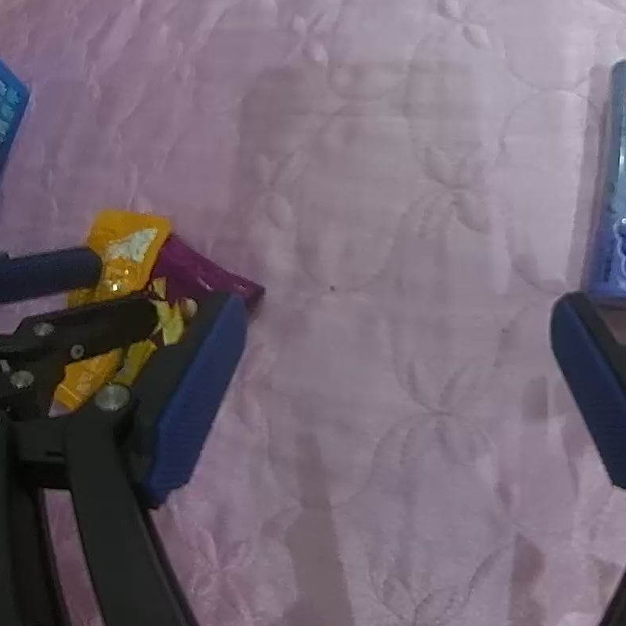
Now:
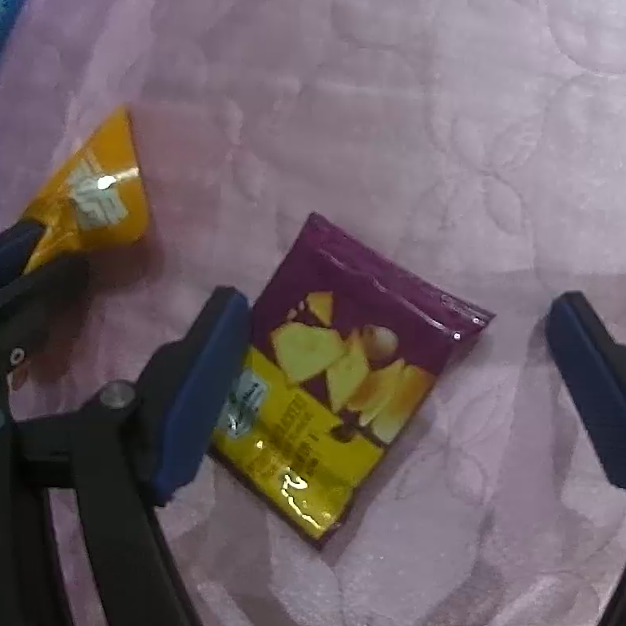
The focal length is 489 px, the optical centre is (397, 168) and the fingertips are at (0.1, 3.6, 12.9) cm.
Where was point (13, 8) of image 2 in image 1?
[18, 112]
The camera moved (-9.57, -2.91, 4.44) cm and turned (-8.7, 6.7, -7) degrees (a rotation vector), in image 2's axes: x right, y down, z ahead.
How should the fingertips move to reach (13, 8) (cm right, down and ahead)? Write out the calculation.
Match in image 1: (18, 112)
Lens distortion: too large to triangulate
Depth ≈ 16.9 cm
Right of the camera ≈ -18.2 cm
Down from the camera ≈ -7.6 cm
From the fingertips = (right, down, depth) - fingertips = (-18.2, -7.6, 16.9) - (0.1, 3.6, 12.9) = (-18.3, -11.2, 4.0) cm
Between the fingers? no
